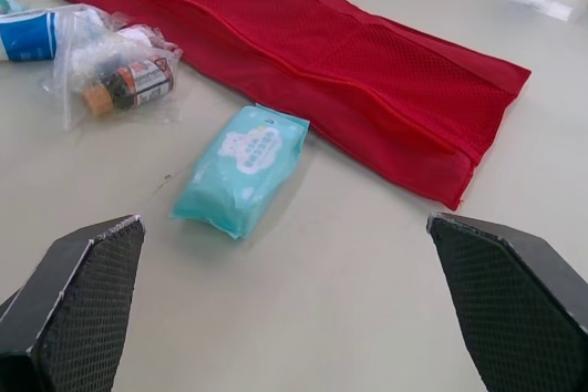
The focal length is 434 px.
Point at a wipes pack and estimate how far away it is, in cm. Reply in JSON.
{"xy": [243, 167], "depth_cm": 25.4}
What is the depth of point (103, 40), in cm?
32.6
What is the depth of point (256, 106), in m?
0.324
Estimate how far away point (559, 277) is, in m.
0.066
